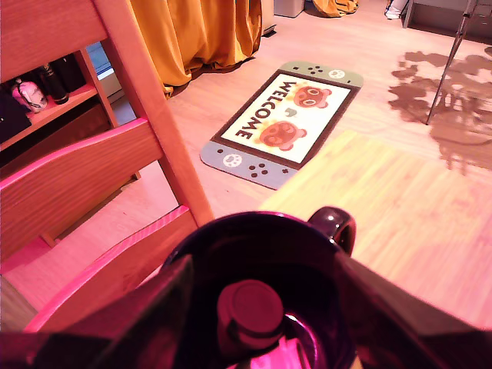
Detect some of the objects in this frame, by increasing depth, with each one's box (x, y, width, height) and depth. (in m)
- black mug: [163, 207, 193, 162], 0.164 m
- wooden chair: [0, 0, 213, 331], 0.320 m
- pink round object: [12, 79, 36, 34], 0.974 m
- black bottle: [38, 64, 30, 41], 0.997 m
- wooden shelf: [0, 85, 98, 65], 1.008 m
- metal stand: [426, 0, 51, 125], 1.285 m
- yellow curtain: [131, 0, 130, 95], 1.773 m

